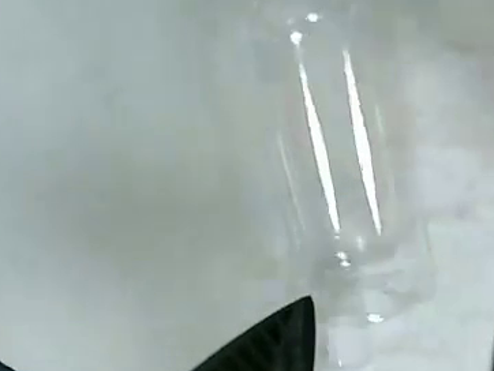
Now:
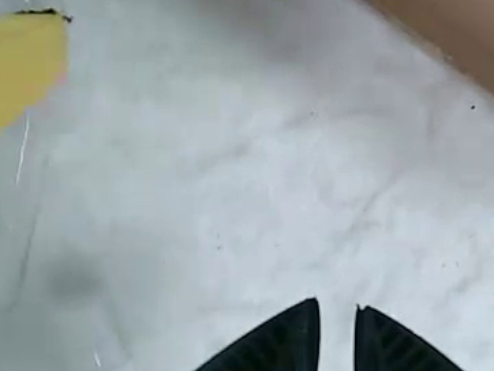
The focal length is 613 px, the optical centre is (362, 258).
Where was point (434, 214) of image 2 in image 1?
out of view
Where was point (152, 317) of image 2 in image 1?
[336, 343]
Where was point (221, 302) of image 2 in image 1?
[402, 341]
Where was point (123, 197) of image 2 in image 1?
[341, 238]
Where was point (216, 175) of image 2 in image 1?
[431, 234]
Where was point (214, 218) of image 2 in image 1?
[418, 271]
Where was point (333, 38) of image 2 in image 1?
out of view
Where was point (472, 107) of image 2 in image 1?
out of view
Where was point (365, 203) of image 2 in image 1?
out of view
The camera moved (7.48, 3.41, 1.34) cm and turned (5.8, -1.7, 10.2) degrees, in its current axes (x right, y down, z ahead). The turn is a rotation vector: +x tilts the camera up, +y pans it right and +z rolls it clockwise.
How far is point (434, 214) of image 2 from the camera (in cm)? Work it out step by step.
In image 1: out of view, so can't triangulate
Estimated depth ≈ 19.6 cm
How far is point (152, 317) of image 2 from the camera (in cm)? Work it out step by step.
In image 1: (336, 343)
Lens distortion: small
Corrected for the turn = (336, 343) rotated by (-5.8, 1.7, -10.2) degrees = (375, 409)
Shift in x = 375 - 152 = 223 px
Pixels from centre = 375 - 362 = 13 px
Depth = (focal length · move right - pixels from centre · move ahead) / shift = (613 · 7.48 - 13 · 1.34) / 223 = (4585.24 - 17.42) / 223 = 4567.82 / 223 = 20.5 cm
